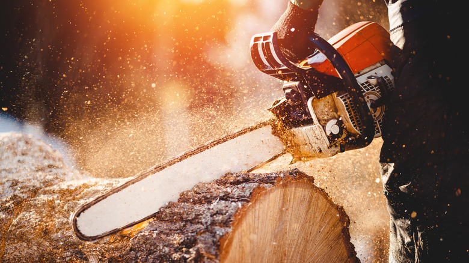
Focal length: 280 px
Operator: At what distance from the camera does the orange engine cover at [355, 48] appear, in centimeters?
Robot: 50.0
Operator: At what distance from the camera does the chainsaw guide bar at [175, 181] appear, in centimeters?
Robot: 51.7
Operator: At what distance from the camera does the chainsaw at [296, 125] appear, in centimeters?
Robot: 50.1
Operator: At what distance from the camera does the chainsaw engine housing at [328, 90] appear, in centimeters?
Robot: 46.2
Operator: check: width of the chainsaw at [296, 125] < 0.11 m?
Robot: No.
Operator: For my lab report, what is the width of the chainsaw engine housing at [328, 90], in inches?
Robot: 10.0
